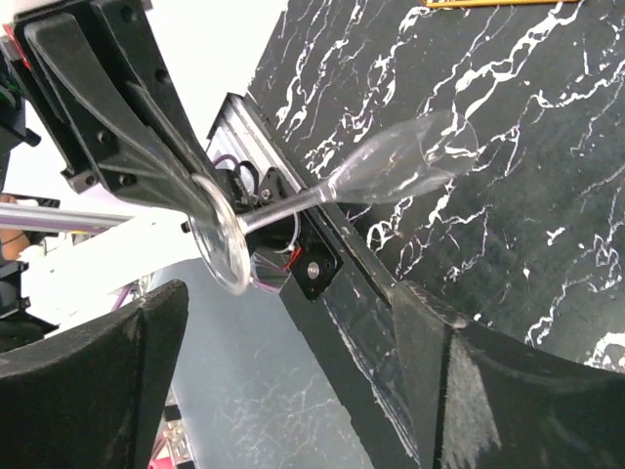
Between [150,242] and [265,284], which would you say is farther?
[265,284]

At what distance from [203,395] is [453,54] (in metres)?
0.625

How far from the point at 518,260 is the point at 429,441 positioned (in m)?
0.265

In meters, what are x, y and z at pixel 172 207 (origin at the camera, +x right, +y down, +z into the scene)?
(-0.080, -0.015, 0.241)

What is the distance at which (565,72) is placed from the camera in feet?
1.043

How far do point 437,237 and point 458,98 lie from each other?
0.129 m

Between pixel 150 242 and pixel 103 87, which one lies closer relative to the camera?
pixel 103 87

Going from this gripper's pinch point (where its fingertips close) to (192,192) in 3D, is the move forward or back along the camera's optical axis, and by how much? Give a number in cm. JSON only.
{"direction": "forward", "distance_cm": 7.2}

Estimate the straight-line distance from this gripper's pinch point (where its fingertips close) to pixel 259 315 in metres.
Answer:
0.467

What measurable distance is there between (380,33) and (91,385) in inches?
18.65

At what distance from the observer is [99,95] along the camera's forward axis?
20.5 cm

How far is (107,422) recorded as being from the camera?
0.289 ft

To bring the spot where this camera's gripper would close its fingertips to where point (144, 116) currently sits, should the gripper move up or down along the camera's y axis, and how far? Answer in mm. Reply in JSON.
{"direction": "up", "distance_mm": 81}

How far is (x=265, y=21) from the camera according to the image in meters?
0.643

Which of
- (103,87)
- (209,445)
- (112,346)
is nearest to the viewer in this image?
(112,346)

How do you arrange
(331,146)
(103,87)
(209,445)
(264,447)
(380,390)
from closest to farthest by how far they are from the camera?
(103,87)
(380,390)
(331,146)
(264,447)
(209,445)

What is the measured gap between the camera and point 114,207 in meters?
0.740

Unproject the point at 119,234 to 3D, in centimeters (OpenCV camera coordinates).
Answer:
(-20.6, -0.1, 45.0)

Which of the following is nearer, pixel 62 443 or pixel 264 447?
pixel 62 443

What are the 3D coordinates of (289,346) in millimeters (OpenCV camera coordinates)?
(-30, 143, 541)

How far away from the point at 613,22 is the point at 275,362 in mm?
490

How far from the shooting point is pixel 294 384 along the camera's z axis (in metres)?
0.528

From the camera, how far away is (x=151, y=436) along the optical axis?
0.373 feet

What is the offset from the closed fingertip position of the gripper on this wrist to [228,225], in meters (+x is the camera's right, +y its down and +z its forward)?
(-0.035, -0.024, 0.069)

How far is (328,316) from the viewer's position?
489mm

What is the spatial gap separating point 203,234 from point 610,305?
0.887ft

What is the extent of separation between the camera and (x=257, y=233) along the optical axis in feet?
1.597
